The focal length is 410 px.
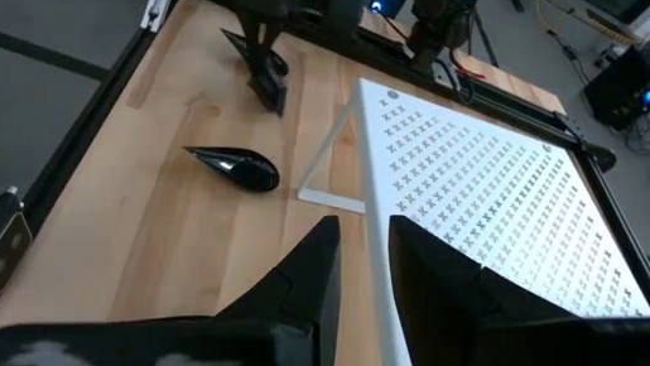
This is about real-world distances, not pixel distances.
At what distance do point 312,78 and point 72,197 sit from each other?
0.323 metres

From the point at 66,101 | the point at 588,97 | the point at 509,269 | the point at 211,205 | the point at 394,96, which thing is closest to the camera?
the point at 509,269

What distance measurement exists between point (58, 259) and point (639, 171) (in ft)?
11.477

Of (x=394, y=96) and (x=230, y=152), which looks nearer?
(x=394, y=96)

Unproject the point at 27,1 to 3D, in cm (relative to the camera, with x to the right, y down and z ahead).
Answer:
(-107.6, -65.5, 148.4)

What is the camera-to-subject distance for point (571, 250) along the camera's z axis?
299mm

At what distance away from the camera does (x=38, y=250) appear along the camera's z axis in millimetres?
299

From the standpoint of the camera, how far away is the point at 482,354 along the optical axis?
61 millimetres

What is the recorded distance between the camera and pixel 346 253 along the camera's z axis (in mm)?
408

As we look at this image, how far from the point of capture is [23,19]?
56.32 inches

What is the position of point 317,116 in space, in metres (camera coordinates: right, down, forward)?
(-0.009, -0.082, 0.509)

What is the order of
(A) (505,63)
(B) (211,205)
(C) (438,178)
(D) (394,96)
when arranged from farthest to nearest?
(A) (505,63) > (B) (211,205) > (D) (394,96) > (C) (438,178)

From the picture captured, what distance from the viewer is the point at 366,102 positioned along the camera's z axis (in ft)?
1.009

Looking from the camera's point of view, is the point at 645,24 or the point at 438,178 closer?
the point at 438,178

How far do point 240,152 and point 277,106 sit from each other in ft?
0.321

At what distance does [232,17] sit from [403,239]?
53.8cm

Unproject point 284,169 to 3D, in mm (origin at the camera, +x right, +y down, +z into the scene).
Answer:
(-42, -14, 438)

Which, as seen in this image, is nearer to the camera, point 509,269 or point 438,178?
point 509,269

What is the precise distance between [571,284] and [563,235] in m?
0.045

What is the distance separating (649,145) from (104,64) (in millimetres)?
3656

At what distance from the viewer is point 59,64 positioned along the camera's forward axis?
4.524 feet

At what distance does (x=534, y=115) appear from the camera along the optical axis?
29.07 inches

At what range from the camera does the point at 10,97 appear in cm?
124.0
